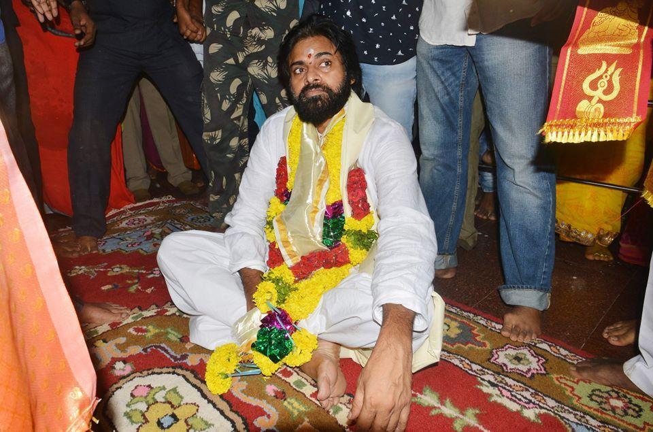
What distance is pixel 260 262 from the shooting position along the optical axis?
176 cm

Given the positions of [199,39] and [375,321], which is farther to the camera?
[199,39]

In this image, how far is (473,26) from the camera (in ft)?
5.60

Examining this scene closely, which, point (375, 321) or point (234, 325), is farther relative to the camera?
point (234, 325)

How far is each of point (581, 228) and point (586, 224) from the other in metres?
0.03

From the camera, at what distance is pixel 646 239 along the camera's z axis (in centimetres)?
232

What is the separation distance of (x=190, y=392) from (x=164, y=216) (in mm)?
1870

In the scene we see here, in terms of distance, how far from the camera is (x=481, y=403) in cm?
149

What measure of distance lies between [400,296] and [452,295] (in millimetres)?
1015

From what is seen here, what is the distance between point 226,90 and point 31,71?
4.29ft

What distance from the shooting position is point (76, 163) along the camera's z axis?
272cm

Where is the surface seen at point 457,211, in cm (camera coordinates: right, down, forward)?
(61, -2, 218)

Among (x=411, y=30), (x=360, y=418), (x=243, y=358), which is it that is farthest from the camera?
(x=411, y=30)

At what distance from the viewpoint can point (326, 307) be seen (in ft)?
5.14

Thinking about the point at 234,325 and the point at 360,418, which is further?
the point at 234,325

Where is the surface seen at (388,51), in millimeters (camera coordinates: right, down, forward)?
(268, -717, 2023)

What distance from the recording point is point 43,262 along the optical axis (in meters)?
0.89

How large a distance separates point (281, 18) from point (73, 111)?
155 centimetres

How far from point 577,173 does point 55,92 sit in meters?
3.13

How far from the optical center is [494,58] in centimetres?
169

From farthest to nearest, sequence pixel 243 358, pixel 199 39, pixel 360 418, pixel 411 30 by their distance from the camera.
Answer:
pixel 199 39
pixel 411 30
pixel 243 358
pixel 360 418

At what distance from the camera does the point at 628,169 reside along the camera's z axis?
232 cm

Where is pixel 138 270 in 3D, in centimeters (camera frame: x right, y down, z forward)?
(-100, 29, 246)
